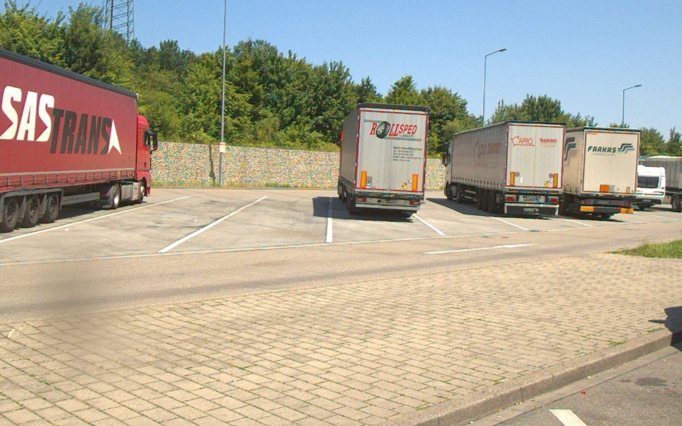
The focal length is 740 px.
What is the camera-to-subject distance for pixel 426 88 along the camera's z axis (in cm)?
7321

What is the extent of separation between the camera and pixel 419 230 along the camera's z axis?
2364 centimetres

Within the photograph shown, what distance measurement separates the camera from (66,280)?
427 inches

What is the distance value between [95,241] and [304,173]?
37.5 metres

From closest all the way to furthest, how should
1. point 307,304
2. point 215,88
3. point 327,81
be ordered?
1. point 307,304
2. point 215,88
3. point 327,81

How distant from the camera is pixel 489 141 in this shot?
3539cm

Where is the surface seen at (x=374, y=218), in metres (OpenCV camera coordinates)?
(1.25, 0.20, 27.48)

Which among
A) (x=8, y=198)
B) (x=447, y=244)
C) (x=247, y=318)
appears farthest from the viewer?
(x=447, y=244)

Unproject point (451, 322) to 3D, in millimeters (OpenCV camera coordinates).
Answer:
(1129, 1065, 7622)

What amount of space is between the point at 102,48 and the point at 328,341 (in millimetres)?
43003

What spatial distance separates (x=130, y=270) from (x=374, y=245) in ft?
23.2

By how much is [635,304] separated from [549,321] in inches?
72.3

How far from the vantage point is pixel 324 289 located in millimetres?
9398

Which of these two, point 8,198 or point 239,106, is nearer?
point 8,198

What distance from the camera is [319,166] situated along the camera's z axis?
55.1 metres

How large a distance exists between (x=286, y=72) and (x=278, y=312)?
50.8 metres

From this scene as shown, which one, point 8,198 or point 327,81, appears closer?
point 8,198

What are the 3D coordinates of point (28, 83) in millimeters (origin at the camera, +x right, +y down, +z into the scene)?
(-7595, -3008, 18026)

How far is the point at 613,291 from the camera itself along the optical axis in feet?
33.0

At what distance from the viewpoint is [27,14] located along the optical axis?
44.6 metres

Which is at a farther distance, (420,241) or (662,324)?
(420,241)

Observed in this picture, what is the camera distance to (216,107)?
5087cm

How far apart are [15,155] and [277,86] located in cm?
4050
